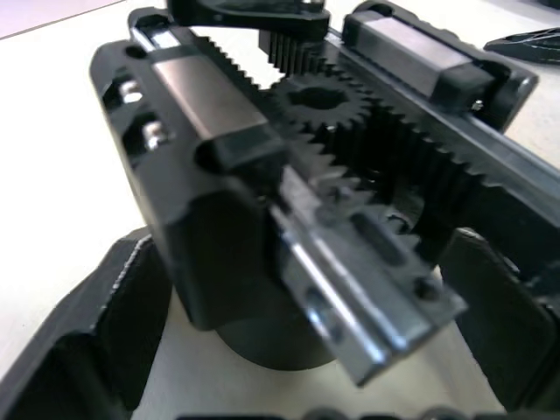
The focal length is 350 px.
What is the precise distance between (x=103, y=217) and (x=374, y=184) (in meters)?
0.090

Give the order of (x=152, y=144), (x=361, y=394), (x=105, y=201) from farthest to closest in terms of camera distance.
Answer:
(x=105, y=201), (x=361, y=394), (x=152, y=144)

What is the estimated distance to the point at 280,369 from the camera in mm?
86

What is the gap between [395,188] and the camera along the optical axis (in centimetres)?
6.5

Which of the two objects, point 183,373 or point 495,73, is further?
point 183,373

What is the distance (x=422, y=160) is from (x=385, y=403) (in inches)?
2.36

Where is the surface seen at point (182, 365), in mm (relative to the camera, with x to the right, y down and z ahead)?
(-25, 39, 86)

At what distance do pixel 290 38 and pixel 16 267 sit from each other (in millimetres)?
100

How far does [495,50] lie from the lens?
0.723ft

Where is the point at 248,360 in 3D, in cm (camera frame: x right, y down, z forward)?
(-0.9, 3.9, 8.9)

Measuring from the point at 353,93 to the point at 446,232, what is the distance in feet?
0.110

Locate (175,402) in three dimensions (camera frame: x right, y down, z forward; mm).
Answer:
(-25, 45, 80)

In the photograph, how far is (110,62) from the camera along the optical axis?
63 mm

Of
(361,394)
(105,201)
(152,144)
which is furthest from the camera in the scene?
(105,201)

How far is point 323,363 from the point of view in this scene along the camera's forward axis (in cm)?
8.7

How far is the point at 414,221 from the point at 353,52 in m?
0.036

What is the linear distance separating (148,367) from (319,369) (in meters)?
0.041

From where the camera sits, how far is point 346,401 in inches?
3.23

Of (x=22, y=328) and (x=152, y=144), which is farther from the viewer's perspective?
(x=22, y=328)

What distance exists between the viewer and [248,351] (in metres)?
0.086

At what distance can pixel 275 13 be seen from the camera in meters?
0.071

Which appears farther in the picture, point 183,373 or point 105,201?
point 105,201

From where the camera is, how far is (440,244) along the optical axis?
0.236ft
